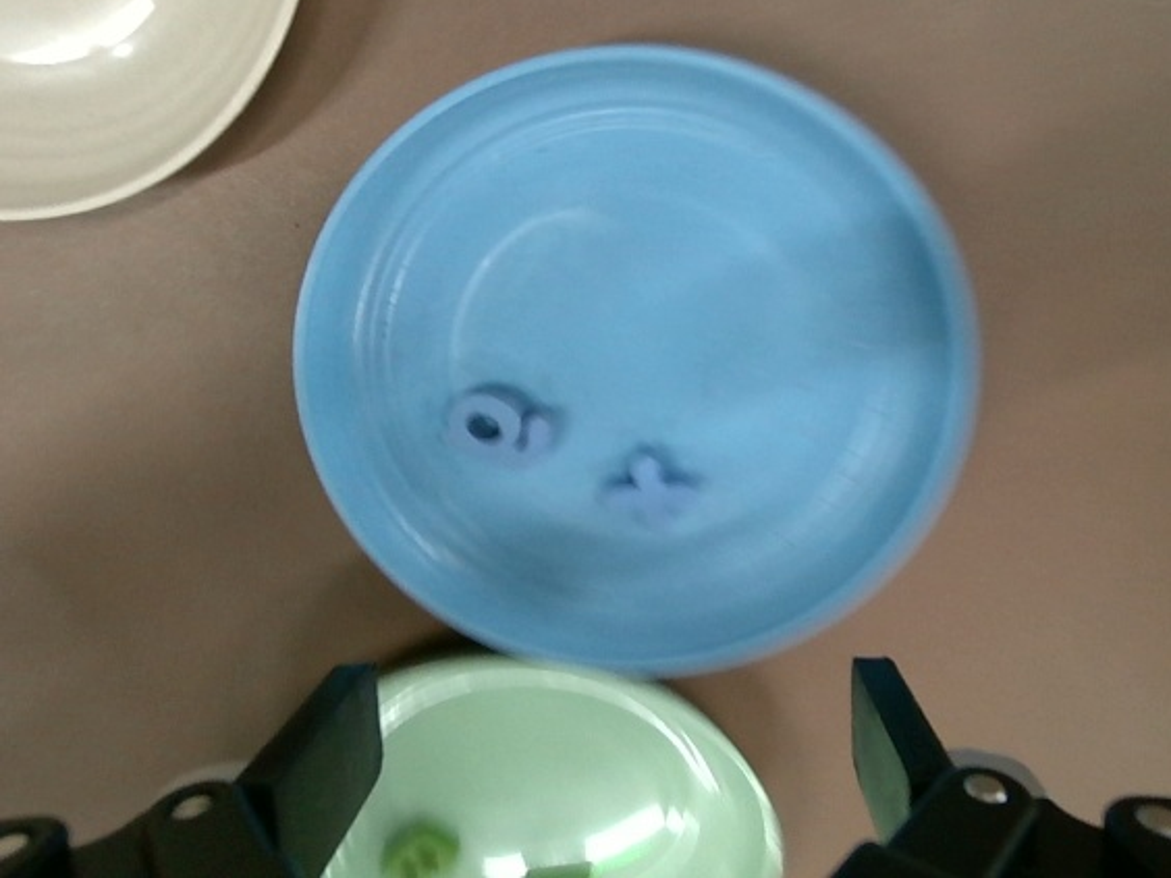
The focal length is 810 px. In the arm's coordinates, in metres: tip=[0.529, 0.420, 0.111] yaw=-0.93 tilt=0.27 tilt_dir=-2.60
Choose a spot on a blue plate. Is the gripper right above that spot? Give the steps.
Blue plate: at (638, 337)
Going straight down, the gripper lands at: (641, 441)
Gap right in the picture ≈ 0.000 m
Gap up in the picture ≈ 0.036 m
Picture right, in the arm's axes = (cos(yaw), sin(yaw)) = (cos(-0.93), sin(-0.93)) = (0.598, -0.802)
Picture up, in the arm's axes = (-sin(yaw), cos(yaw)) = (0.802, 0.598)
Move = gap right × picture right + gap up × picture up = 0.000 × (0.598, -0.802) + 0.036 × (0.802, 0.598) = (0.029, 0.022) m
Goal = tip + move = (0.529, 0.420) + (0.029, 0.022) = (0.558, 0.442) m
Distance to move = √(0.029² + 0.022²) = 0.036 m
Lined up (within 0.02 m)? 0.036 ≥ 0.02, so no
